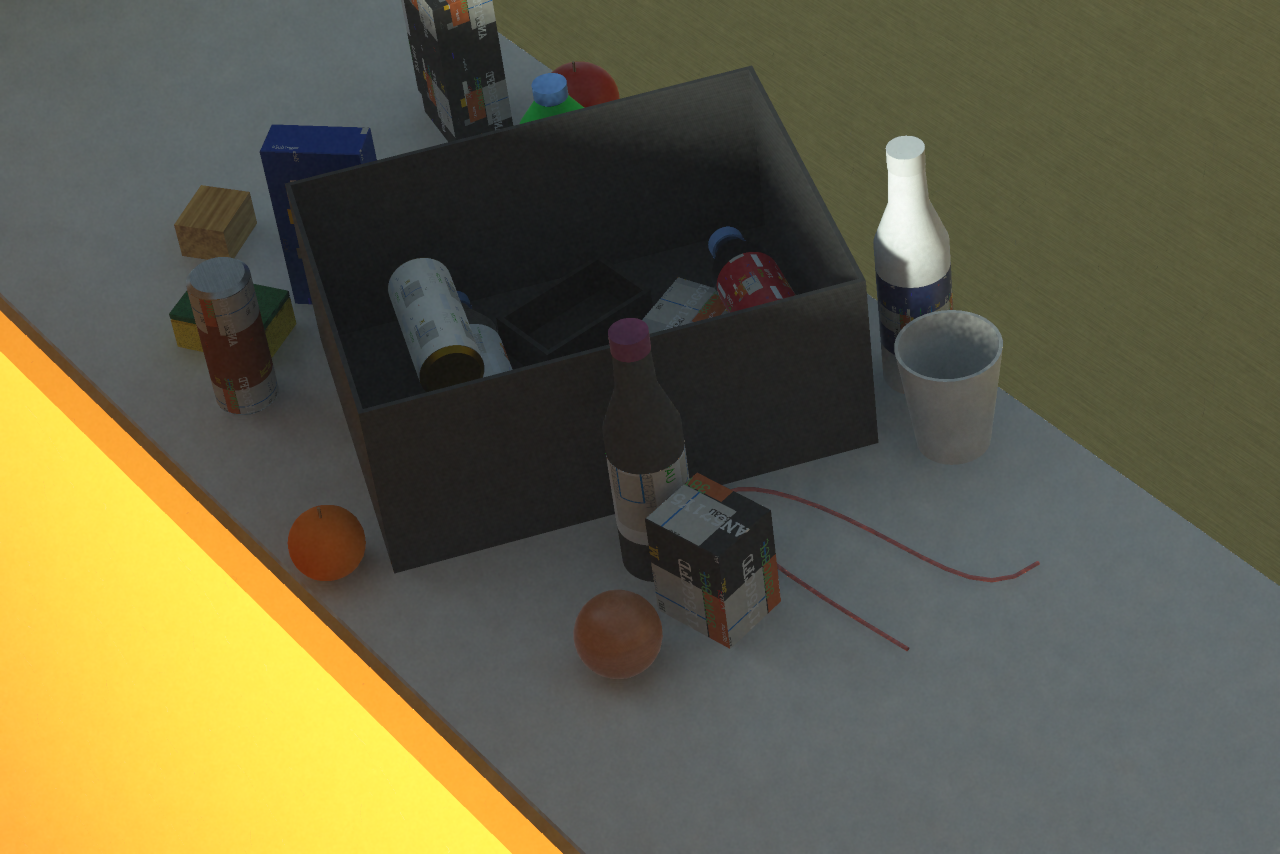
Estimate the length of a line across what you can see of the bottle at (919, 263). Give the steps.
Actual size ~ 6.0 cm
Opposite edges: (875, 266), (950, 261)
Size in the image = sqrt((950 - 875)**2 + (266 - 261)**2) = 75 px
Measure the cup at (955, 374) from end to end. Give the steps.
Actual size ~ 11.9 cm
Opposite edges: (940, 311), (975, 458)
Size in the image = sqrt((975 - 940)**2 + (458 - 311)**2) = 151 px
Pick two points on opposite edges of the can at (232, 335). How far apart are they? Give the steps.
Actual size ~ 5.2 cm
Opposite edges: (201, 343), (263, 328)
Size in the image = sqrt((263 - 201)**2 + (343 - 328)**2) = 64 px
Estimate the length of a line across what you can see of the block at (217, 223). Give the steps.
Actual size ~ 6.6 cm
Opposite edges: (178, 218), (252, 229)
Size in the image = sqrt((252 - 178)**2 + (229 - 218)**2) = 75 px
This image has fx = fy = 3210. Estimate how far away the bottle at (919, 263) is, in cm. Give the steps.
Depth = focal length * actual size / size in the image = 3210 * 6.0 / 75 = 256.8 cm
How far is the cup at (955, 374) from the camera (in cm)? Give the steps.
Depth = focal length * actual size / size in the image = 3210 * 11.9 / 151 = 253.0 cm
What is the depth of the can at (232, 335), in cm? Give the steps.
Depth = focal length * actual size / size in the image = 3210 * 5.2 / 64 = 260.8 cm
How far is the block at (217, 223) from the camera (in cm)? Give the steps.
Depth = focal length * actual size / size in the image = 3210 * 6.6 / 75 = 282.5 cm
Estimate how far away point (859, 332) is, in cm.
248.9
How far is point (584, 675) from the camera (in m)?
2.418
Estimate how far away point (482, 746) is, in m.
2.376
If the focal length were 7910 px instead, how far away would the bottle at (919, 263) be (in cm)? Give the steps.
Depth = focal length * actual size / size in the image = 7910 * 6.0 / 75 = 632.8 cm
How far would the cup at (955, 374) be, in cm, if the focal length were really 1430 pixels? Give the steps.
Depth = focal length * actual size / size in the image = 1430 * 11.9 / 151 = 112.7 cm
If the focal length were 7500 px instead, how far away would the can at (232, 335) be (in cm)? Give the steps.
Depth = focal length * actual size / size in the image = 7500 * 5.2 / 64 = 609.4 cm
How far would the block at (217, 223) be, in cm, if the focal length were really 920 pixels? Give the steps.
Depth = focal length * actual size / size in the image = 920 * 6.6 / 75 = 81.0 cm
